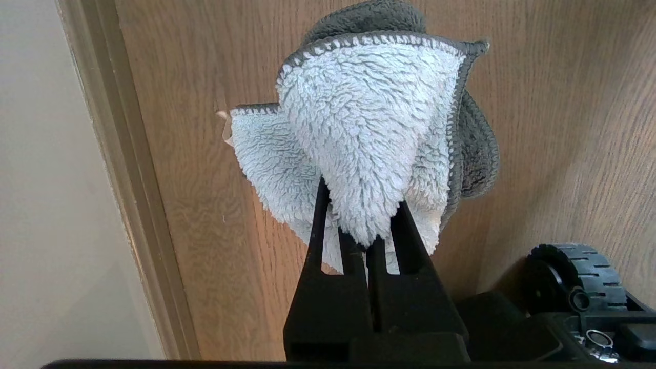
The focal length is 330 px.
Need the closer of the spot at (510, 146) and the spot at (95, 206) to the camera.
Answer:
the spot at (95, 206)
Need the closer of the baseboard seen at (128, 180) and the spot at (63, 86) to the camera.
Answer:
the spot at (63, 86)
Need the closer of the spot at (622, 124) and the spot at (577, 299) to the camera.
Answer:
the spot at (577, 299)
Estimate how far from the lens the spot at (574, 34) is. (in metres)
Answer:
about 0.404 metres
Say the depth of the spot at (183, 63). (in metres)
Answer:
about 0.420 metres
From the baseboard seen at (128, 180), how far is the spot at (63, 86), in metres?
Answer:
about 0.140 metres
